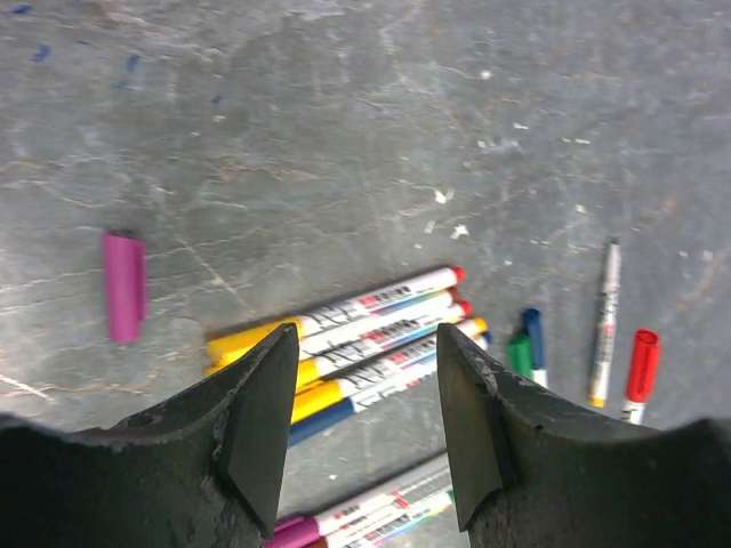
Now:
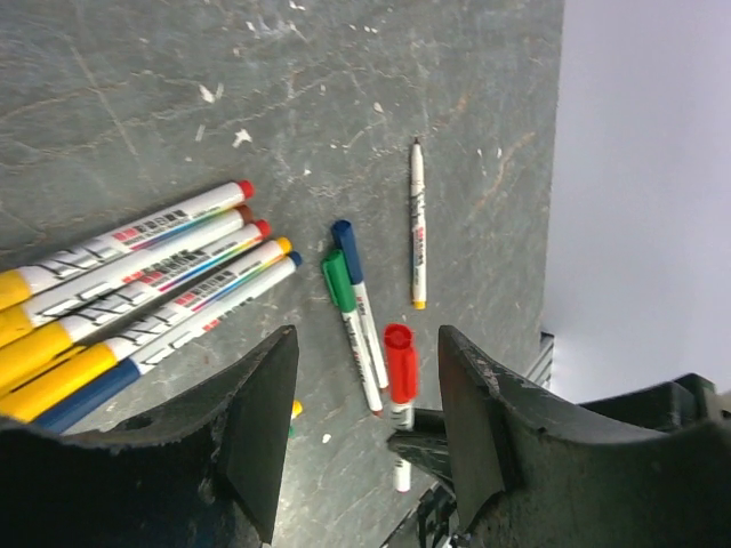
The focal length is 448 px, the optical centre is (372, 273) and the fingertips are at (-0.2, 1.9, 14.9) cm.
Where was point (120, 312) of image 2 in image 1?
[352, 359]
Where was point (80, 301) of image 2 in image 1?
[329, 347]
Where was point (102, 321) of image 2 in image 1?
[339, 364]
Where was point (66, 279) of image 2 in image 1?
[325, 328]
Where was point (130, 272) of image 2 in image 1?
[365, 330]
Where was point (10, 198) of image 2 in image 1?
[304, 266]
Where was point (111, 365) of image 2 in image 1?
[337, 400]
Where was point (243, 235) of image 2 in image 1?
[449, 312]
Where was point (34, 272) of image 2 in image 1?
[307, 320]
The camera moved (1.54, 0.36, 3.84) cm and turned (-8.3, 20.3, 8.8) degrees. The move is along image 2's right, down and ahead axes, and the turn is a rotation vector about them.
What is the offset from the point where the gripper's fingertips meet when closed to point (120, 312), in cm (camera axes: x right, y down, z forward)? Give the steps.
In image 1: (352, 359)
Lens distortion: small
Without the rotation = (352, 359) rotated by (8.3, -20.3, -8.8) degrees = (195, 312)
Parallax in x = 195 - 120 = 75 px
Pixels from centre = 195 - 372 = -177 px
Depth = (focal length * move right - pixels from centre * move ahead) / parallax = (448 * 1.54 - (-177) * 3.84) / 75 = (689.92 - (-679.68)) / 75 = 1369.6 / 75 = 18.3 cm
Right of the camera = (x - centre x) * depth / focal length = (120 - 372) * 18.3 / 448 = -10.3 cm
Down from the camera = (y - centre y) * depth / focal length = (312 - 273) * 18.3 / 448 = 1.6 cm
Offset = (right, down, depth) - fingertips = (-10.3, 1.6, 18.3) - (-0.2, 1.9, 14.9) = (-10.1, -0.3, 3.4) cm
Between the fingers? no
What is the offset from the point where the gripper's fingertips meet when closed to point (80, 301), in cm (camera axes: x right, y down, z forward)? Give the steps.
In image 1: (329, 347)
Lens distortion: small
Without the rotation = (329, 347) rotated by (8.3, -20.3, -8.8) degrees = (166, 304)
Parallax in x = 166 - 80 = 86 px
Pixels from centre = 166 - 372 = -206 px
Depth = (focal length * move right - pixels from centre * move ahead) / parallax = (448 * 1.54 - (-206) * 3.84) / 86 = (689.92 - (-791.04)) / 86 = 1480.96 / 86 = 17.2 cm
Right of the camera: about -11.4 cm
Down from the camera: about 1.1 cm
Offset = (right, down, depth) - fingertips = (-11.4, 1.1, 17.2) - (-0.2, 1.9, 14.9) = (-11.2, -0.8, 2.3) cm
Between the fingers? no
